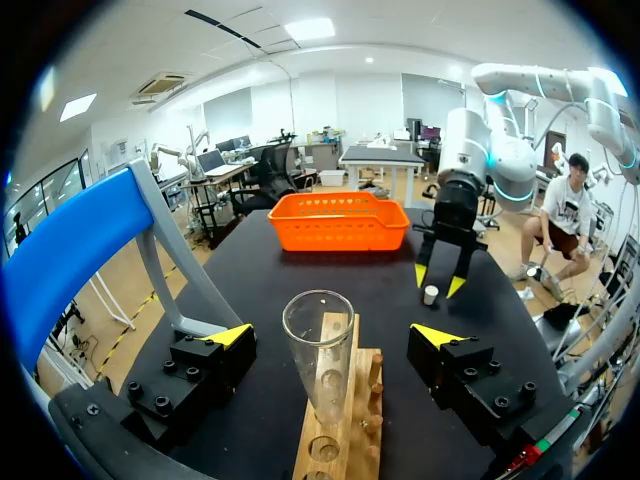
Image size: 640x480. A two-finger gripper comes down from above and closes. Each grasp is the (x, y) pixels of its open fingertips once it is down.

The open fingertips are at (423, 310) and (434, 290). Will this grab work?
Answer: Yes

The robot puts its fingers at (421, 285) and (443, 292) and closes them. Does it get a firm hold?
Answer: No

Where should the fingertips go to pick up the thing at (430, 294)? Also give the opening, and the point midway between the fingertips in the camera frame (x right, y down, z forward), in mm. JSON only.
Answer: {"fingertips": [[417, 295], [440, 303]], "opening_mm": 42, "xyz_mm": [161, 80, 315]}

